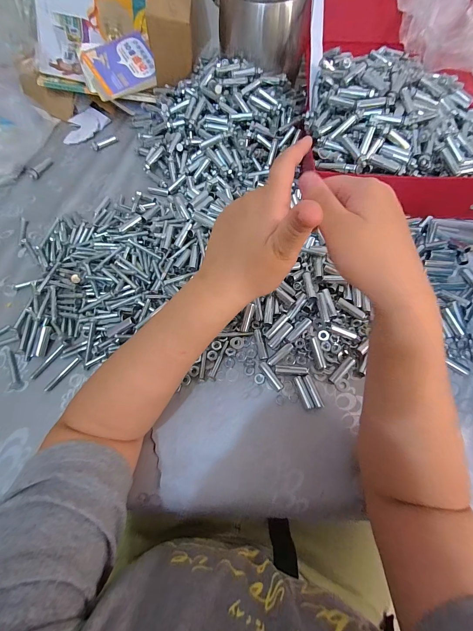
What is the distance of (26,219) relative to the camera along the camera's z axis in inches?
17.56

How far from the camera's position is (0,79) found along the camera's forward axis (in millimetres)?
508

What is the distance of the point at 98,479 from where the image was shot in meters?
0.209

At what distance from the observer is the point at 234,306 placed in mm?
212

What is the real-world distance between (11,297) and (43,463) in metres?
0.284

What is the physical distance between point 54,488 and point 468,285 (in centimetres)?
53.7

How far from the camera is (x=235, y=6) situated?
1.487 ft

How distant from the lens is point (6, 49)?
54.8 cm

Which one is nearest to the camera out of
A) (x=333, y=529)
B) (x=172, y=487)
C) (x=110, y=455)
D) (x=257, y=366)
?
(x=110, y=455)

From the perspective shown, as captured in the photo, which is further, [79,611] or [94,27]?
[94,27]

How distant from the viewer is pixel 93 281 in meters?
0.370

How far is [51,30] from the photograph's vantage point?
0.530 m

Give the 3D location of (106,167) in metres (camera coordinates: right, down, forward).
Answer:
(-0.244, -0.278, 0.504)

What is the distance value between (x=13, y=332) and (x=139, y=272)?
185mm

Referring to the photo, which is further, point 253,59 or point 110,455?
point 253,59

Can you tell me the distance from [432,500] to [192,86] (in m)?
0.672

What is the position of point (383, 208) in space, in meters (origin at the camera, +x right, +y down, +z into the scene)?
(0.101, -0.074, 0.184)

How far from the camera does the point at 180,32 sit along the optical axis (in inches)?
18.36

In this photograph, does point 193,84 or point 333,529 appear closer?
point 333,529

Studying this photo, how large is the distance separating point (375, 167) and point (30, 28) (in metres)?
0.713

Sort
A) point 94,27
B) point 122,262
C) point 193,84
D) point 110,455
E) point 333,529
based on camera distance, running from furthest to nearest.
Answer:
point 94,27
point 193,84
point 333,529
point 122,262
point 110,455

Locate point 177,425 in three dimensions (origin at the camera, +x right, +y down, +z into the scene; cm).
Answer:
(-6.8, 12.7, 30.8)

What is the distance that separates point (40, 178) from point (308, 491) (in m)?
0.651
